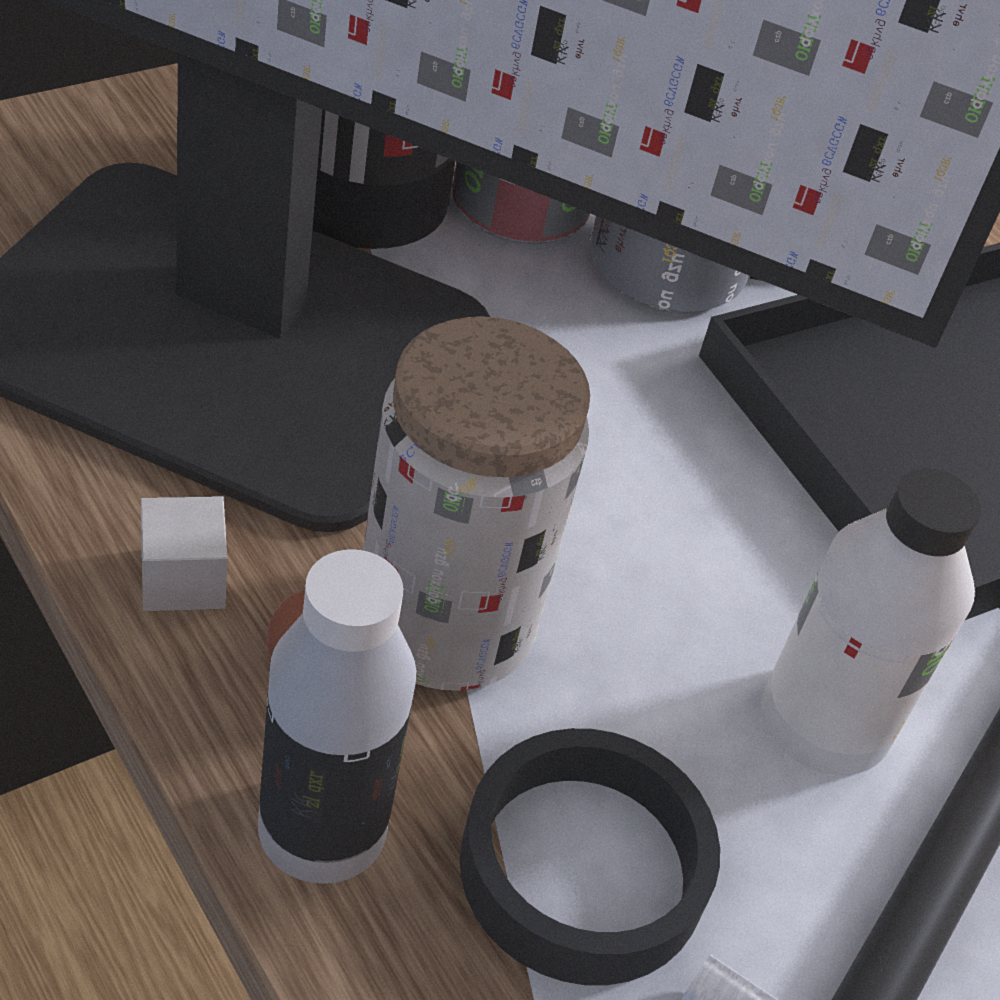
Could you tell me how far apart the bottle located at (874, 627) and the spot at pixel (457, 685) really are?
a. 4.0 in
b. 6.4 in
b
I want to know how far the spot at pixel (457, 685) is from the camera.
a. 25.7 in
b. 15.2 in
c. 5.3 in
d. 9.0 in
a
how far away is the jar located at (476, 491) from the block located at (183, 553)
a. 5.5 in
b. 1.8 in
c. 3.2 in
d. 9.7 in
a
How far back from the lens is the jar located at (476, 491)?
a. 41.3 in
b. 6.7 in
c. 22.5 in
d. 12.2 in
c
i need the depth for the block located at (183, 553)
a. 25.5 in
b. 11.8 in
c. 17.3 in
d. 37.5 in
a
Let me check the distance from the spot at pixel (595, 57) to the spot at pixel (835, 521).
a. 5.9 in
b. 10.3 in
b
